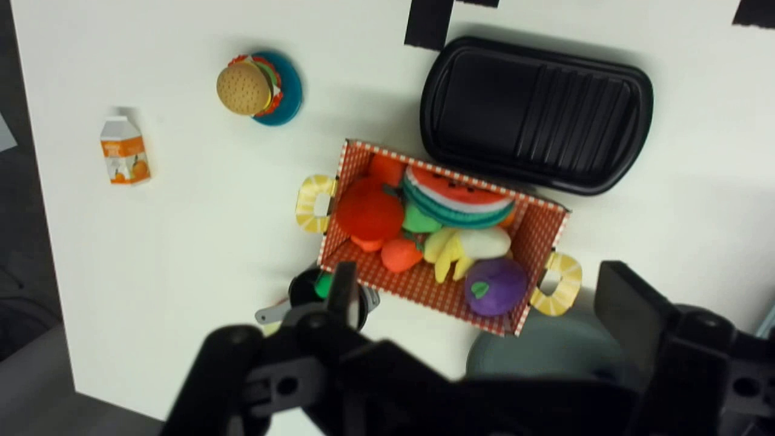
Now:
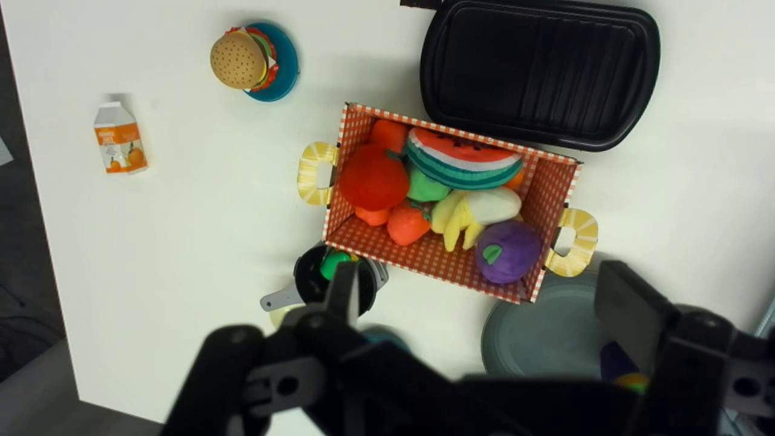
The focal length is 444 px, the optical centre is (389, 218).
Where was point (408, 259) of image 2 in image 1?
[400, 286]
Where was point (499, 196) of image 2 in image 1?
[490, 235]
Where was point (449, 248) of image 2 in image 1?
[439, 279]
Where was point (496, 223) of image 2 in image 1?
[486, 259]
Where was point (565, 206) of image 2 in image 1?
[552, 249]
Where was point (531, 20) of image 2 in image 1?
[530, 68]
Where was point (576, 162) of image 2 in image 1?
[565, 210]
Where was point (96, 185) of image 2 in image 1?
[100, 193]
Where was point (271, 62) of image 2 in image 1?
[276, 90]
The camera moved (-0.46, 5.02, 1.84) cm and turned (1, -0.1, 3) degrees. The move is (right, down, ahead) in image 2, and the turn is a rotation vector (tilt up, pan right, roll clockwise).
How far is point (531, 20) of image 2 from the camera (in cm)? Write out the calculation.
Same point in image 1: (530, 68)
Lens distortion: small
Corrected for the turn = (530, 68) rotated by (-1, 0.1, -3) degrees = (522, 69)
Shift in y = 69 - 20 = 49 px
Pixels from centre = 69 - 218 = -149 px
Depth = (focal length · move down - pixels from centre · move ahead) / shift = (444 · 5.02 - (-149) · 1.84) / 49 = (2228.88 - (-274.16)) / 49 = 2503.04 / 49 = 51.1 cm
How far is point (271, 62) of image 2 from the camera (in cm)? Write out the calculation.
Same point in image 1: (276, 90)
Lens distortion: small
Corrected for the turn = (276, 90) rotated by (-1, 0.1, -3) degrees = (271, 104)
Shift in y = 104 - 62 = 42 px
Pixels from centre = 104 - 218 = -114 px
Depth = (focal length · move down - pixels from centre · move ahead) / shift = (444 · 5.02 - (-114) · 1.84) / 42 = (2228.88 - (-209.76)) / 42 = 2438.64 / 42 = 58.1 cm
